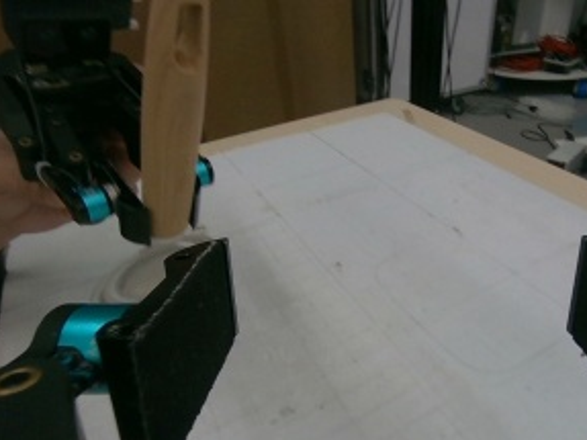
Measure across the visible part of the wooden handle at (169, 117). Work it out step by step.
Actual size ~ 2.1 cm
Edge pixels: (141, 116), (202, 119)
Size in pixels = sqrt((202 - 141)**2 + (119 - 116)**2) = 61 px
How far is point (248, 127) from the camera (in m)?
1.908
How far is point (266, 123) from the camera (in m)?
1.941
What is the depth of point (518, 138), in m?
2.171
